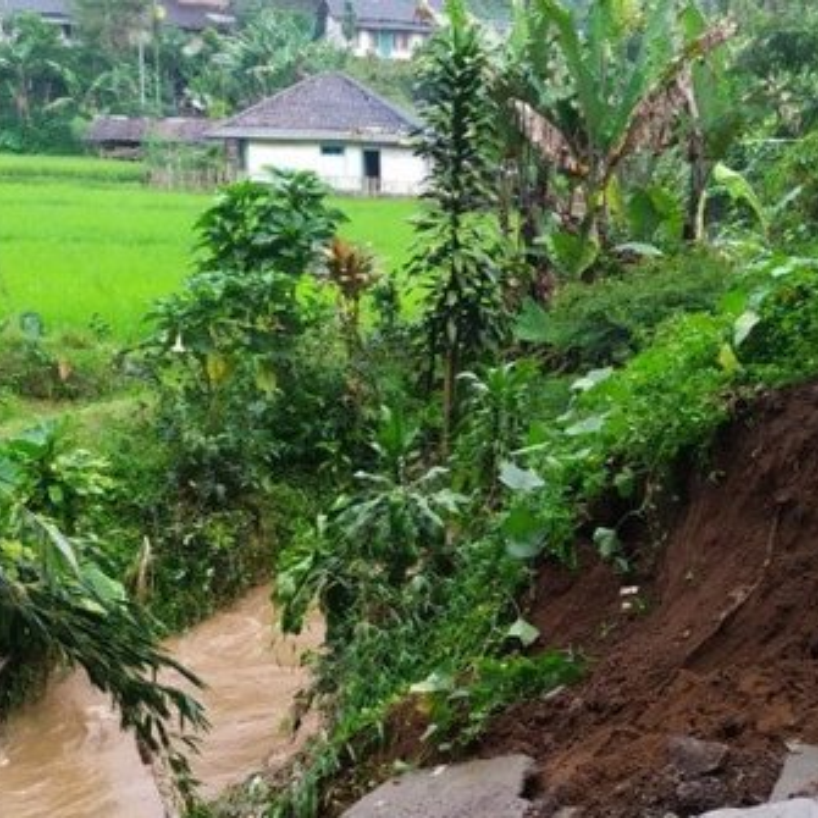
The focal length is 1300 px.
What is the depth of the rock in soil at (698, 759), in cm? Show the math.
Opposite edges: (667, 746), (728, 759)
True size ≈ 15.4 cm
Size in pixels = √((728 - 667)² + (759 - 746)²) = 62 px
Distance from the camera = focal length × true size / size in pixels = 1300 × 15.4 / 62 = 322.9 cm
